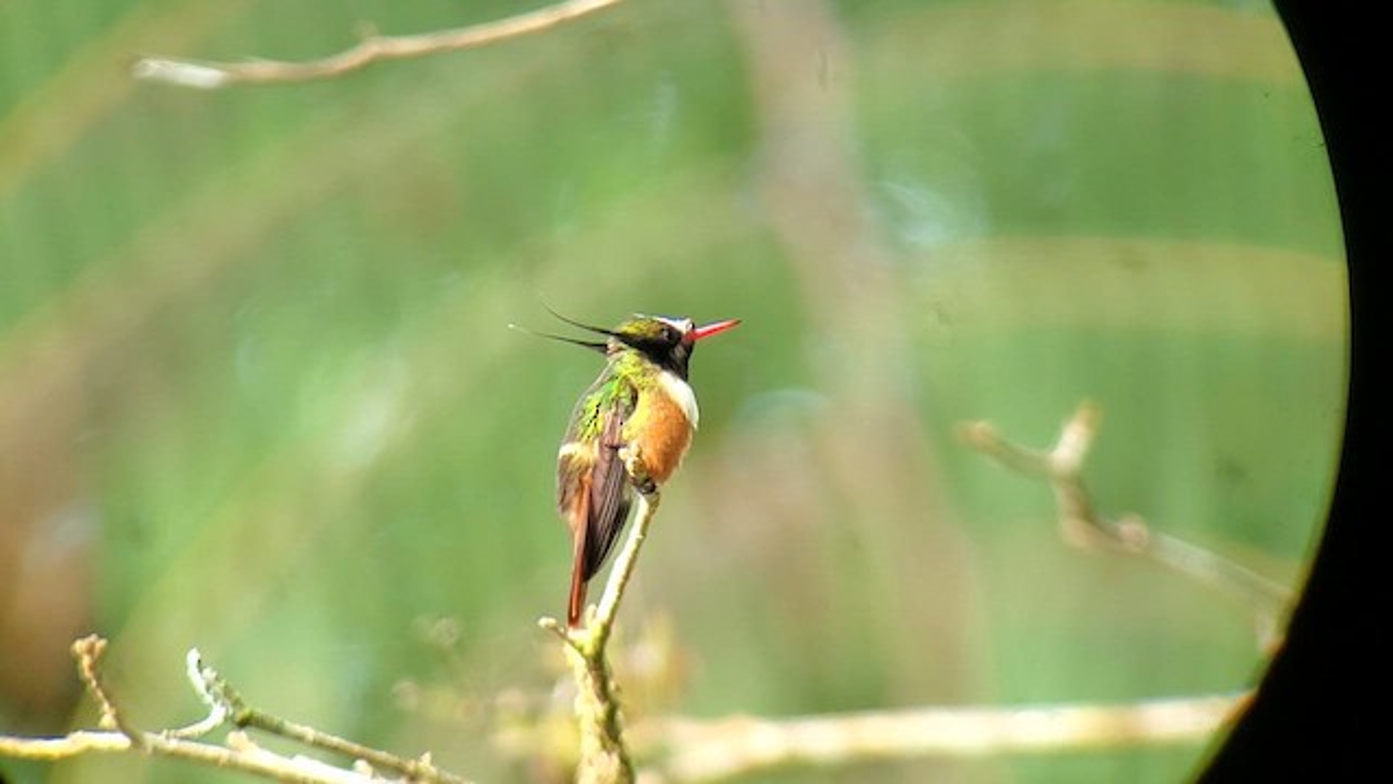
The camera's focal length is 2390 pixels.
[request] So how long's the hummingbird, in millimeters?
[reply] 67mm
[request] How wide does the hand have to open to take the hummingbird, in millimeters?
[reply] 25mm
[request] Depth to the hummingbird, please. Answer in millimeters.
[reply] 498mm
